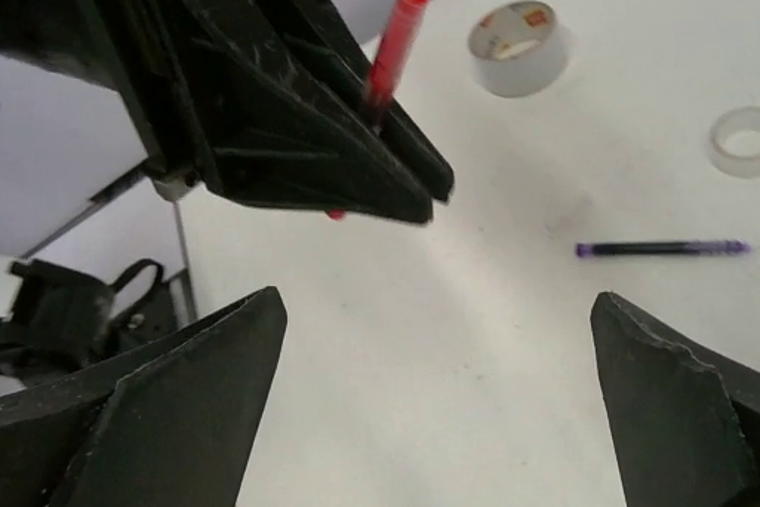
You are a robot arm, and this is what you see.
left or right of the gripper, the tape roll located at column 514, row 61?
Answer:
right
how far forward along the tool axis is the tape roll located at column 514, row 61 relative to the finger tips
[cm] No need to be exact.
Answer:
36 cm
